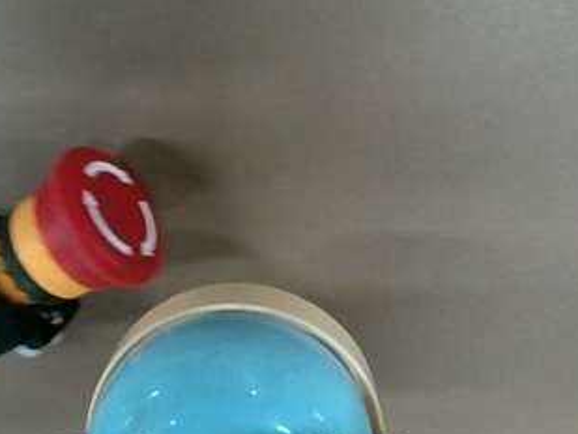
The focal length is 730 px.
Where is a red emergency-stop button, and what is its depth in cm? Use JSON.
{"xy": [98, 223], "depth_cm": 17.3}
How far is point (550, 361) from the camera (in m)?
0.202
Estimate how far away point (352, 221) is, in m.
0.195
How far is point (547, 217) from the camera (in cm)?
18.9
